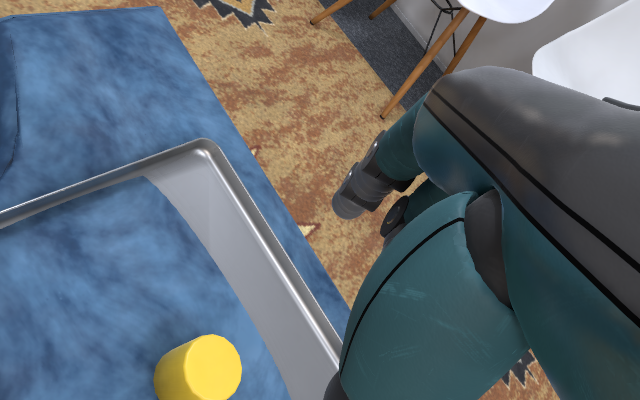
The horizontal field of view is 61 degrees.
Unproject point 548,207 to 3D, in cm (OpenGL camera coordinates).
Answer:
(3.0, -0.1, -7.3)

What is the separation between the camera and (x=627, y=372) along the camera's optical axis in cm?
5.9

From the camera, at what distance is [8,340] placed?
29.3 cm

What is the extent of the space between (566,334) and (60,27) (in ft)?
1.424

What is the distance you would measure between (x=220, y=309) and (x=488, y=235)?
1.075 feet

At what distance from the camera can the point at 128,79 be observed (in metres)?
0.425

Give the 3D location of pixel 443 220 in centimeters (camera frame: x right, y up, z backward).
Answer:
(2.1, -0.3, -9.1)

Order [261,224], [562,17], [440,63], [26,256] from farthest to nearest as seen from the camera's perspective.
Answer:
1. [440,63]
2. [562,17]
3. [261,224]
4. [26,256]

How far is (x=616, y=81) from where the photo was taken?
167.0cm

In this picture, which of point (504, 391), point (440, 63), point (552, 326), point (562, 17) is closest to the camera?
point (552, 326)

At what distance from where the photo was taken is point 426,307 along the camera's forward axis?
0.089 meters

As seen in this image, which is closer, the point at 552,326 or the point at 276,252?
the point at 552,326

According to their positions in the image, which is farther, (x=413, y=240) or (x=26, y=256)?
(x=26, y=256)

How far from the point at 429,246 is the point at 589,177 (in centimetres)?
2.8

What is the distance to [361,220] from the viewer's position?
4.555ft

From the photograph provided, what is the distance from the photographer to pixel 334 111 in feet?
5.155

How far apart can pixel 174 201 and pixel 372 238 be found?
100.8cm

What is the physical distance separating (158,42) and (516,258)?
1.469 ft

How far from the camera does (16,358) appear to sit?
291 millimetres

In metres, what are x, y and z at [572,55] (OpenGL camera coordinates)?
(0.757, 0.433, -1.643)

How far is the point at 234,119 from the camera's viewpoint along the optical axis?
1299mm

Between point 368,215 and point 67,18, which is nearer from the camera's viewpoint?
point 67,18

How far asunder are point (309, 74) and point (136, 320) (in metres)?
1.327
